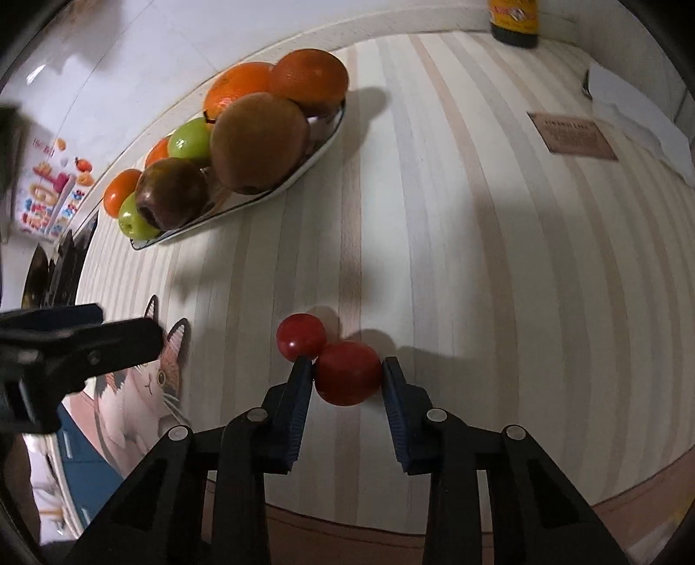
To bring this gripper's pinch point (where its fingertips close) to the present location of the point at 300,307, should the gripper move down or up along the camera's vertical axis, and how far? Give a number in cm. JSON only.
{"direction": "up", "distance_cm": 3.0}

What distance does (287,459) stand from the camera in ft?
0.218

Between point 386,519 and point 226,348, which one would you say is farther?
point 226,348

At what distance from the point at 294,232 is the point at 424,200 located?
0.283 ft

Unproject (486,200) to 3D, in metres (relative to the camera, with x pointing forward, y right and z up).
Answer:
(0.135, 0.083, 0.056)

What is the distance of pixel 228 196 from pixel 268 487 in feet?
0.729

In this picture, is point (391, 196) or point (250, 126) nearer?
point (250, 126)

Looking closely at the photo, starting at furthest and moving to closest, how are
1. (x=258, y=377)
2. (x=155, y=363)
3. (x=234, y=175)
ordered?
(x=155, y=363) > (x=258, y=377) > (x=234, y=175)

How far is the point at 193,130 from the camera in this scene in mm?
182

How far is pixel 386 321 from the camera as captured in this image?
138mm

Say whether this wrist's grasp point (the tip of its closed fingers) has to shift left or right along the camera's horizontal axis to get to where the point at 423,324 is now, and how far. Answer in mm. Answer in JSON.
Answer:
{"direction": "right", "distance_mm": 38}

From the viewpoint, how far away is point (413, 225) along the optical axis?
14.7 centimetres

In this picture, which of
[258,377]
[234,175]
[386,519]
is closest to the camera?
[386,519]

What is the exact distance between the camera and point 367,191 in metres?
0.163

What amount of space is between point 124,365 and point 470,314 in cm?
15.7

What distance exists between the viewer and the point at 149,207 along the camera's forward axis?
165 millimetres

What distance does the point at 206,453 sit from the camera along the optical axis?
62mm

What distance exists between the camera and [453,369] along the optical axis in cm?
12.0

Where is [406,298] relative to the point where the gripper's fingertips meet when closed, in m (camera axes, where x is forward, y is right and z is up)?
(0.009, 0.031, 0.035)

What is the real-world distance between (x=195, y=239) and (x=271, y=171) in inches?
4.83

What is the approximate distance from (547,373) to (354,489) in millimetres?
118

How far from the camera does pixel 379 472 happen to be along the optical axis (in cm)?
11.7

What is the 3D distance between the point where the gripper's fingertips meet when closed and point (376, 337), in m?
0.023

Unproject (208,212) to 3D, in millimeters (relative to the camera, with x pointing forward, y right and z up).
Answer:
(199, -116, 70)

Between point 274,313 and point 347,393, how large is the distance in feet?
0.247

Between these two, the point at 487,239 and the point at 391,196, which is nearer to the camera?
the point at 487,239

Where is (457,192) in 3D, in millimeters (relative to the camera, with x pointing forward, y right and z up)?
(143, 67, 62)
